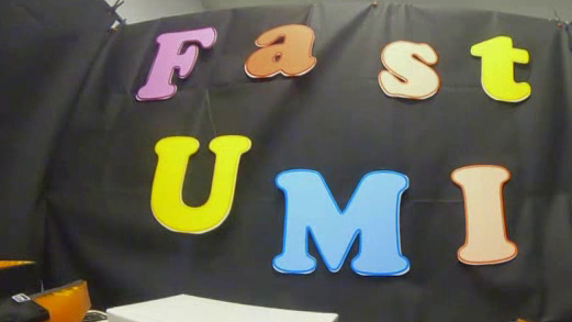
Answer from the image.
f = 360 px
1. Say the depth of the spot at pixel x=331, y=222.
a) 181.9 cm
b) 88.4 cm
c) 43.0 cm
b
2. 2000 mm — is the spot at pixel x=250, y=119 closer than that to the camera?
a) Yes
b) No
a
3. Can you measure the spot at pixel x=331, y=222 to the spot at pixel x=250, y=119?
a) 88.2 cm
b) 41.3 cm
b
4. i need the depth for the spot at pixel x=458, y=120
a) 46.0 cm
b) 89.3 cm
b
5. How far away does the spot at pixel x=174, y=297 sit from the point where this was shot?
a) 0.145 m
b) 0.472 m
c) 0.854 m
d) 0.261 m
c
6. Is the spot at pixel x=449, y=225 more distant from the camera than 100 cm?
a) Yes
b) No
b
